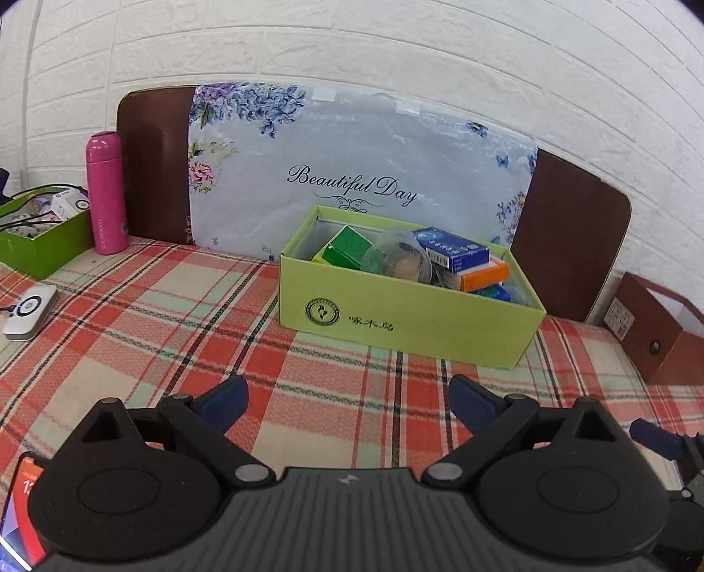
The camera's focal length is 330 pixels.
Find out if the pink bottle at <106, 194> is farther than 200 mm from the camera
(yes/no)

Yes.

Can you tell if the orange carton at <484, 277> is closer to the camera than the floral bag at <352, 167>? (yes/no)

Yes.

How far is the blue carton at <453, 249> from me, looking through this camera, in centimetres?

Somewhere near 33.4 cm.

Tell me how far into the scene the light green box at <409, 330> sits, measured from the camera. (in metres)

Maybe 0.328 m.

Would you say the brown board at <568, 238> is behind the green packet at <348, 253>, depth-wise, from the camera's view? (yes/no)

Yes.

